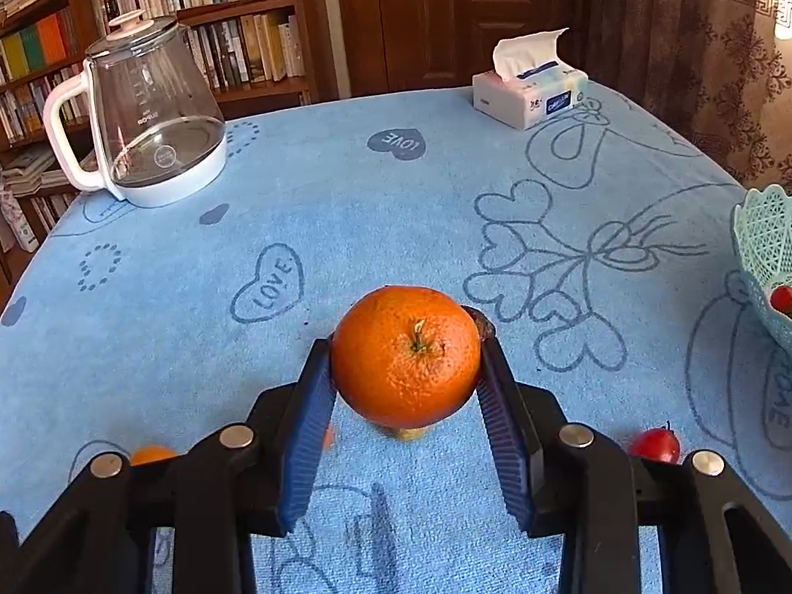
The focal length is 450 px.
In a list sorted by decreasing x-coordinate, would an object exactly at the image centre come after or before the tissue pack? after
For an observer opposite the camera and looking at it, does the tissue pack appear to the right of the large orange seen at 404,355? no
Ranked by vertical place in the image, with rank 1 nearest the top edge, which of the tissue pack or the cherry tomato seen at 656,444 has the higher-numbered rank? the cherry tomato
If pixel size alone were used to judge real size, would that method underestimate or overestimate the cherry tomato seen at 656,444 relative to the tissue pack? overestimate
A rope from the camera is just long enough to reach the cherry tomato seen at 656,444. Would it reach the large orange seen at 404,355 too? yes
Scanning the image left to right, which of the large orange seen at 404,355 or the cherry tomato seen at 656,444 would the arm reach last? the cherry tomato
